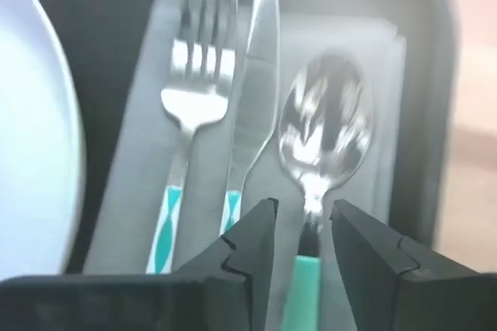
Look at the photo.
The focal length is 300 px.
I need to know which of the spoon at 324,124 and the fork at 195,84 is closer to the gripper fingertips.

The spoon

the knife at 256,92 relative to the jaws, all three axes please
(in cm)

Left: 2.2 centimeters, then up: 3.8 centimeters, then forward: 4.1 centimeters

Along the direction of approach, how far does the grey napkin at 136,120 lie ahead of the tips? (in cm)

Roughly 4.0 centimeters

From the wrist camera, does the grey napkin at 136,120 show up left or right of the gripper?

Left

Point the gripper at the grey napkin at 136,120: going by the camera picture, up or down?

Up

